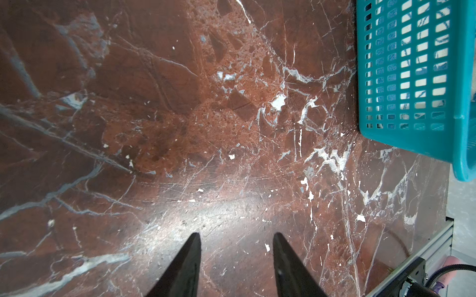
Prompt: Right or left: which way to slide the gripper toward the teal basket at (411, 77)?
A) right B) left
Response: A

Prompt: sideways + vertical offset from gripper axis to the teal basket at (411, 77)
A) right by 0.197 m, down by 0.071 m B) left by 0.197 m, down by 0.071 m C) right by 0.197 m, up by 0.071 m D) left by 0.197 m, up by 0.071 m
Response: C

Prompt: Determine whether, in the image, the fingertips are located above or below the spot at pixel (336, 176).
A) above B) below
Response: B

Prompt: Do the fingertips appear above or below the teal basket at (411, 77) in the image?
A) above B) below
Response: B

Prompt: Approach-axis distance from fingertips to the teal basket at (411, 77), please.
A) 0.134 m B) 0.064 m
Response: A

